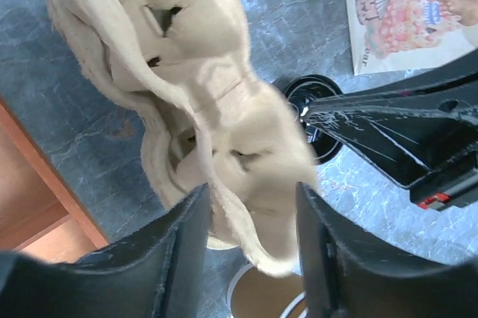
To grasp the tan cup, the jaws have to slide right.
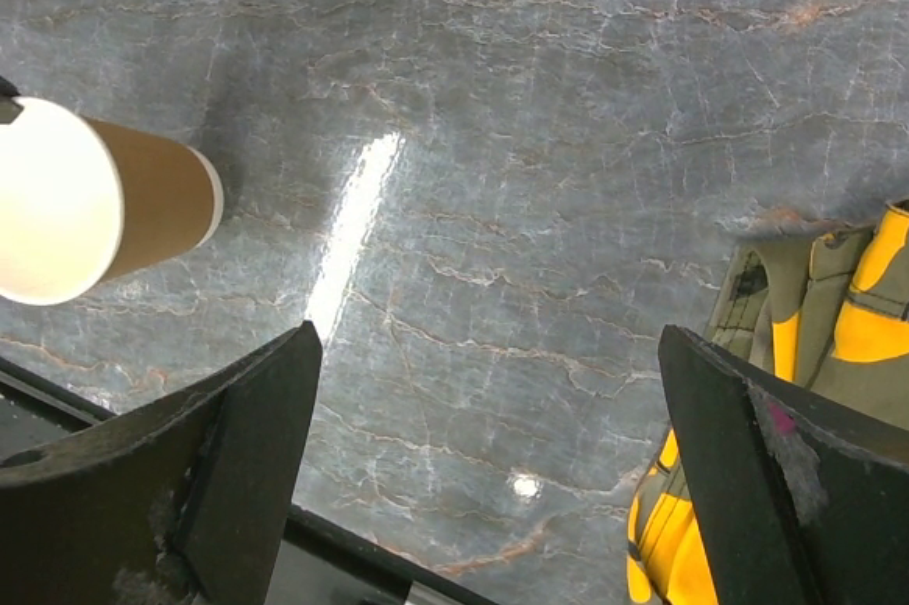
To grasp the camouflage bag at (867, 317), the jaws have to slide right.
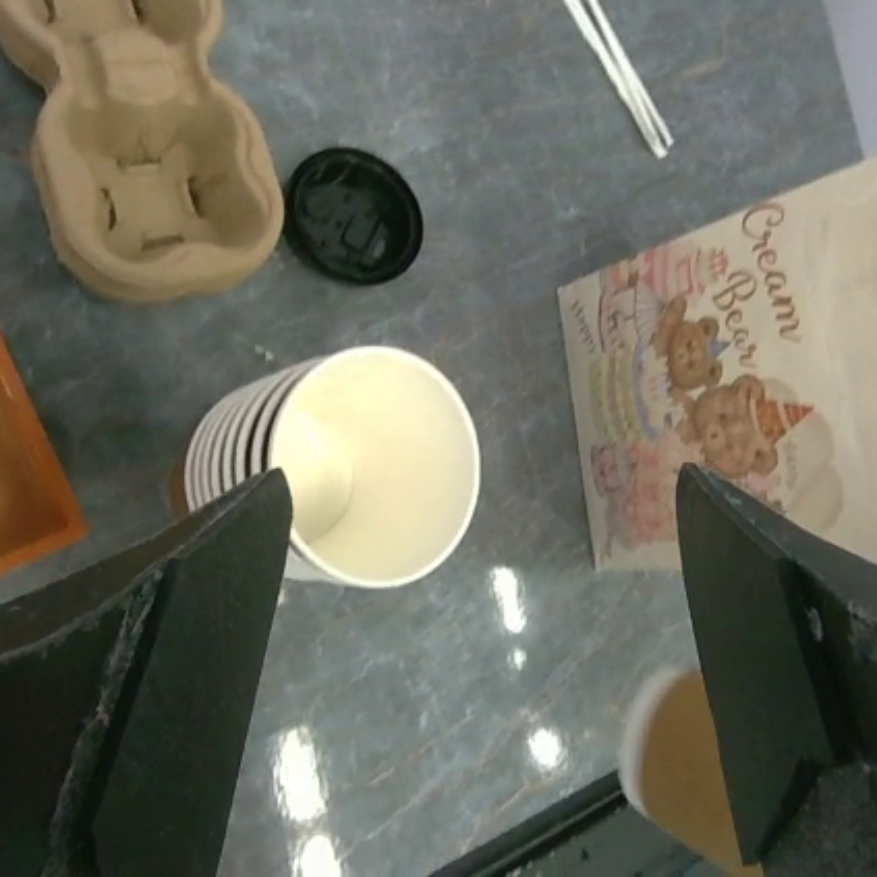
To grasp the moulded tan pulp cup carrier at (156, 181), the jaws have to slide left.
